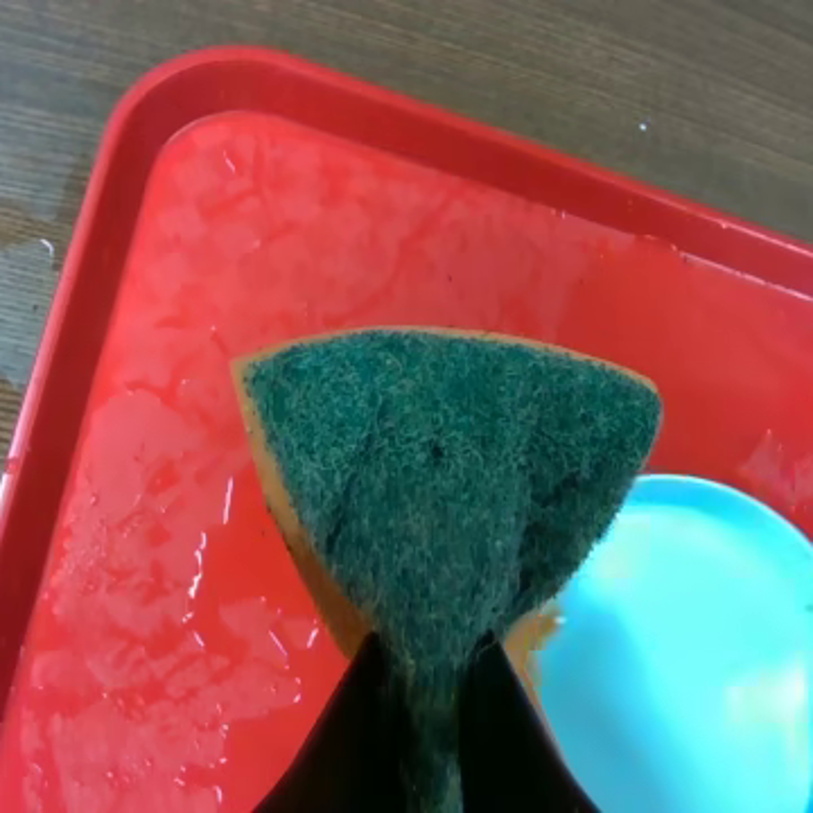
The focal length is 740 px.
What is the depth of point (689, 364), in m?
0.291
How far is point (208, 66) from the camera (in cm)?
23.1
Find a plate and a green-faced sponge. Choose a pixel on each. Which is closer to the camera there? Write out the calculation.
Plate: pixel (730, 656), depth ≈ 27.5 cm
Green-faced sponge: pixel (446, 473), depth ≈ 9.4 cm
Comparison: 9.4 < 27.5
Answer: green-faced sponge
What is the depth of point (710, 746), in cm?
26.4
